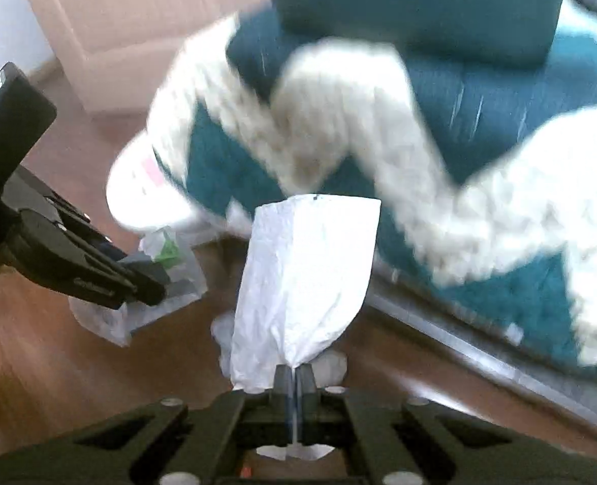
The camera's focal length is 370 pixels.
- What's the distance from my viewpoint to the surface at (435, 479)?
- roughly 6.1cm
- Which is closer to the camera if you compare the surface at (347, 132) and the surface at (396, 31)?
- the surface at (396, 31)
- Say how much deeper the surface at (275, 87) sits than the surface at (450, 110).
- roughly 6.1cm
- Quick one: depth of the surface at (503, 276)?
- roughly 22.4cm
